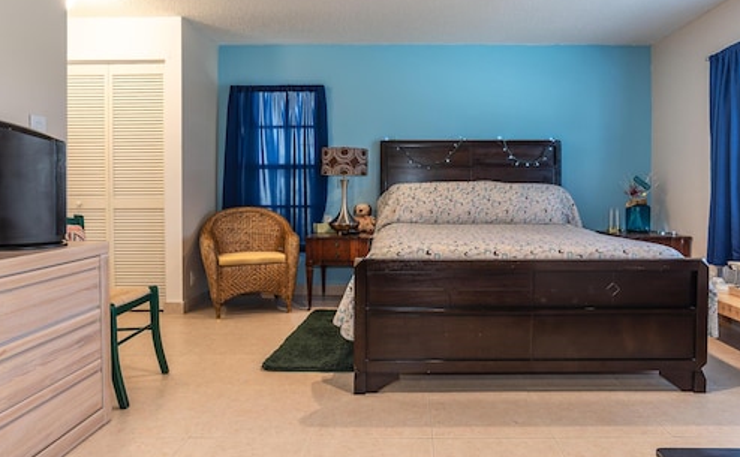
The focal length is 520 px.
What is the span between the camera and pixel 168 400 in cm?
263

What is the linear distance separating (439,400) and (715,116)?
3.00 m

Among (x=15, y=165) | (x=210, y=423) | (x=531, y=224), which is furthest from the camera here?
(x=531, y=224)

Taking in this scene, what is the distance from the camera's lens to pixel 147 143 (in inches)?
172

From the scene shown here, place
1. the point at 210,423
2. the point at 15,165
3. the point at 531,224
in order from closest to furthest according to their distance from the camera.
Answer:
1. the point at 15,165
2. the point at 210,423
3. the point at 531,224

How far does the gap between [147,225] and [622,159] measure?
435cm

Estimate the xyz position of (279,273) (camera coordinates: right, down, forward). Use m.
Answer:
(-0.75, 0.37, 4.39)

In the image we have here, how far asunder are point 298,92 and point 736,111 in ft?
11.6

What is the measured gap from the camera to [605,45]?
4.84 metres

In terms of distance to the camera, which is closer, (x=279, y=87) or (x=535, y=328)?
(x=535, y=328)

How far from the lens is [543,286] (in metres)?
2.62

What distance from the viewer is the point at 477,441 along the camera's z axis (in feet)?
7.13

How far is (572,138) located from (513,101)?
0.68 m

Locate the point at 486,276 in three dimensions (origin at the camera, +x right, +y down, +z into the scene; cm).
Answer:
(59, 24, 263)

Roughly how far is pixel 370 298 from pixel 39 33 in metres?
2.08

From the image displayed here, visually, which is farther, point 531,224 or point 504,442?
point 531,224

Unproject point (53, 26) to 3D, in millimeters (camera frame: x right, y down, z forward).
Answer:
(-1610, -1031, 2650)

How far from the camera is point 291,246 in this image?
438 cm

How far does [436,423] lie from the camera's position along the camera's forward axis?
7.69 ft

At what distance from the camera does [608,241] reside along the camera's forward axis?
2.98m

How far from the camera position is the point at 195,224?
181 inches

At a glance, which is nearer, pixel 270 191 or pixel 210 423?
pixel 210 423

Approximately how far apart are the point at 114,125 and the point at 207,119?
30.9 inches
